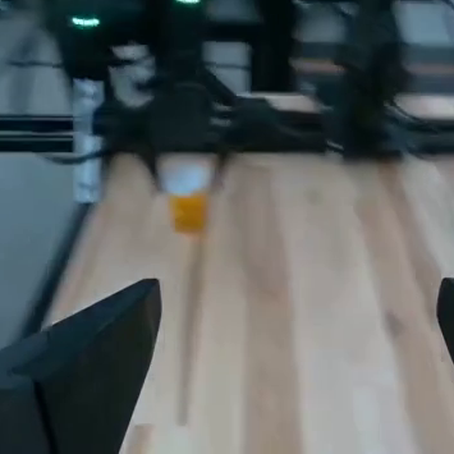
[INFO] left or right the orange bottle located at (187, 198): Left.
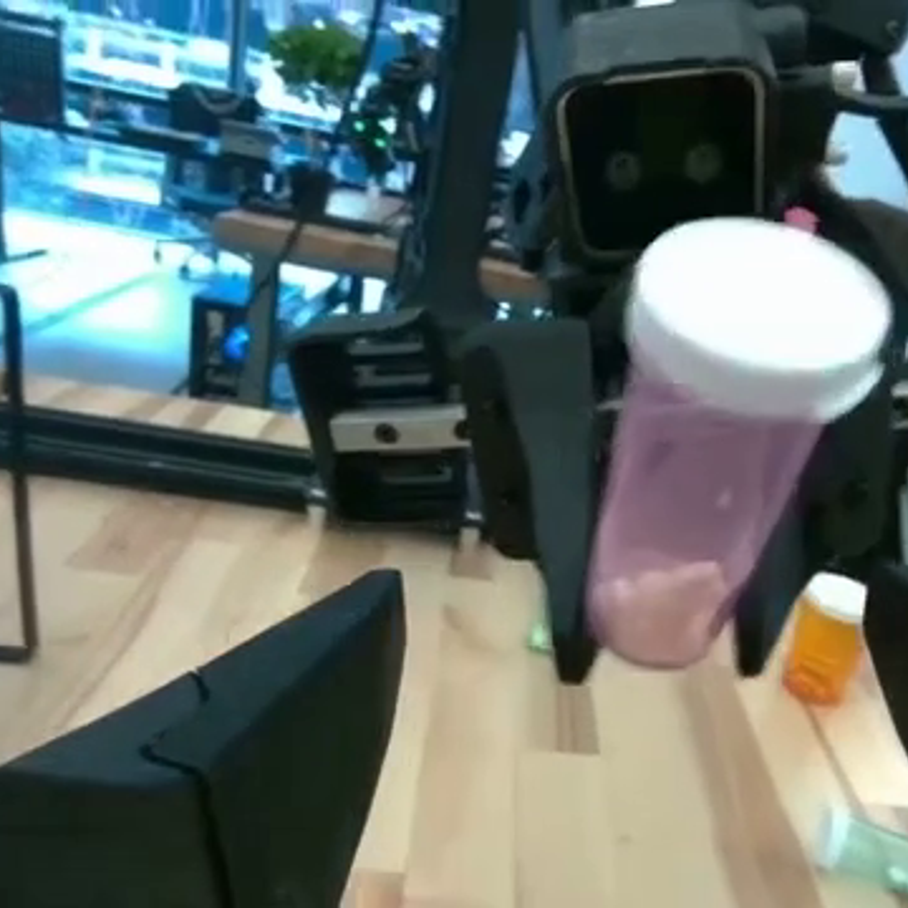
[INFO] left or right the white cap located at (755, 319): Right.
